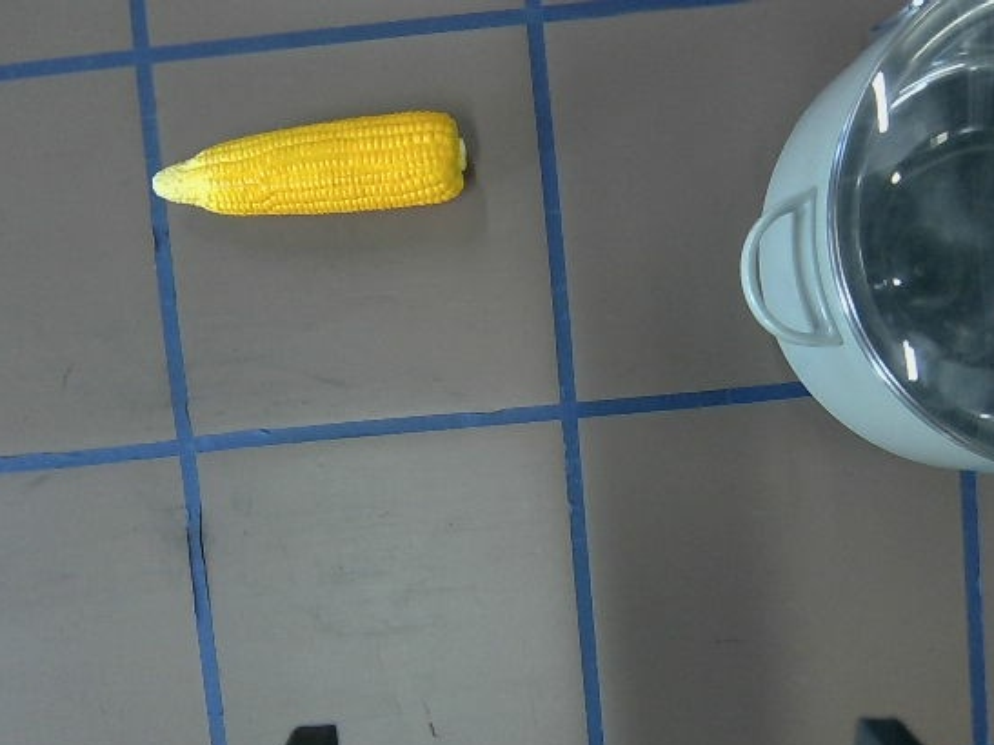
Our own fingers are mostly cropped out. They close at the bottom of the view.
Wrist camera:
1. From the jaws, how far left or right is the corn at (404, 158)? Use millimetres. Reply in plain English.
With respect to the gripper tips, the lateral displacement of the corn at (404, 158) is 79 millimetres left.
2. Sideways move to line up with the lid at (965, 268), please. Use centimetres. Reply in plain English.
Relative to the jaws, the side-to-side position of the lid at (965, 268) is 23 centimetres right.
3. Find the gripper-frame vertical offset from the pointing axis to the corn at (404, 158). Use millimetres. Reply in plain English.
The gripper's vertical error to the corn at (404, 158), expressed in its own frame, is 180 millimetres up.
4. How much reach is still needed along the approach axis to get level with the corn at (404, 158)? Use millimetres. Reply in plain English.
The fingertips would come level with the corn at (404, 158) after a forward move of 326 millimetres.
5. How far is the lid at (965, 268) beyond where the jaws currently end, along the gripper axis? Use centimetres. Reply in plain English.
The remaining forward travel before the fingers are even with the lid at (965, 268) is 30 centimetres.
